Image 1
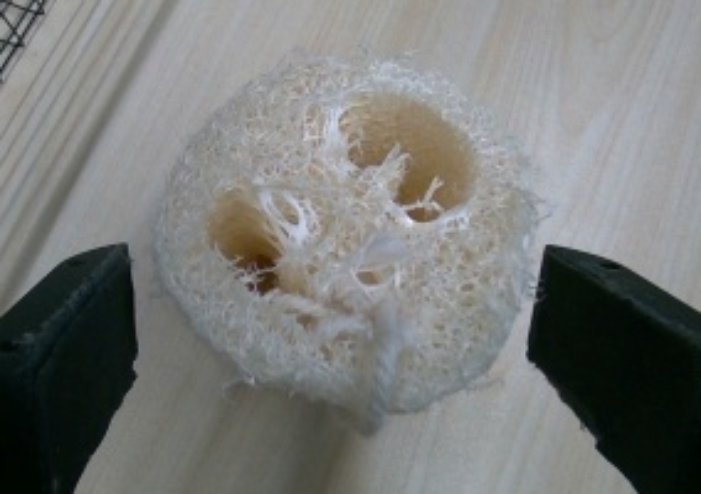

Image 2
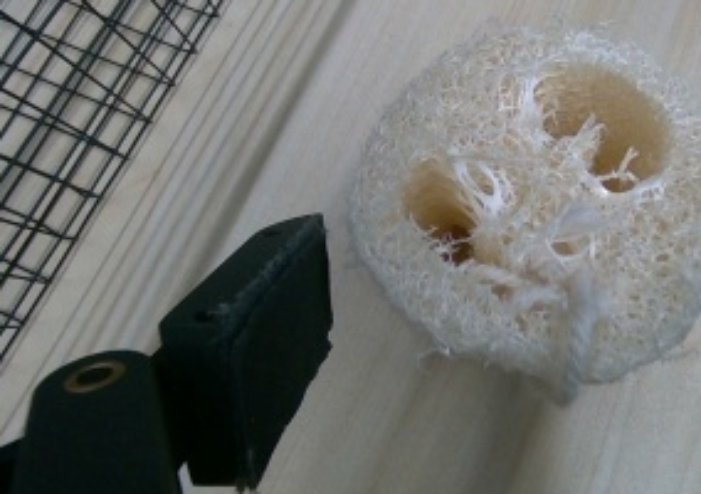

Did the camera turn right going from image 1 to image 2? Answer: no
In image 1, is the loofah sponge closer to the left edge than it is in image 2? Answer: yes
